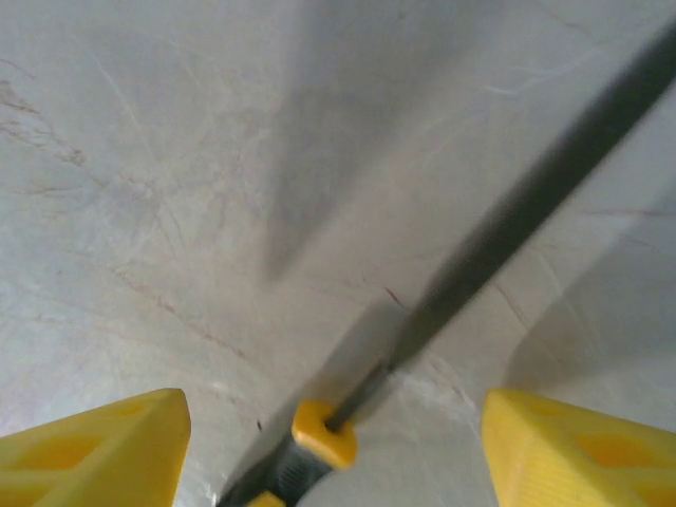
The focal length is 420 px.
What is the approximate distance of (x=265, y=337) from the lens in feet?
0.327

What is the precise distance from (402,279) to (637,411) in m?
0.059

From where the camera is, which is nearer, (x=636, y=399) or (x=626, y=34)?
(x=626, y=34)

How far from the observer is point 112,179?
93 mm

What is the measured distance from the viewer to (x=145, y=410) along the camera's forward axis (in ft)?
0.254

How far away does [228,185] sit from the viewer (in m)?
0.089

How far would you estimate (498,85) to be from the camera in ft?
0.242

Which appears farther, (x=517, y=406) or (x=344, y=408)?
(x=344, y=408)

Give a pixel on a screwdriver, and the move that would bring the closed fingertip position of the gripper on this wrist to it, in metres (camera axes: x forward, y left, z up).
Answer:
[465,269], offset (-0.007, -0.027, 0.032)

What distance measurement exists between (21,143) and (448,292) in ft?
0.333

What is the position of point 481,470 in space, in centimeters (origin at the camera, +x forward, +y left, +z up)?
(10.2, -3.7, -5.3)

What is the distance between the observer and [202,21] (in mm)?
79

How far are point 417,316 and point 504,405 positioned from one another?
24 millimetres

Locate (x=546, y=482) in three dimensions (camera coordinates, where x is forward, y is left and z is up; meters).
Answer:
(0.068, -0.035, -0.038)

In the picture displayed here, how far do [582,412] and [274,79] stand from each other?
0.281ft

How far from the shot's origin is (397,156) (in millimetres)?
81

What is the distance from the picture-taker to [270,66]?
0.260ft
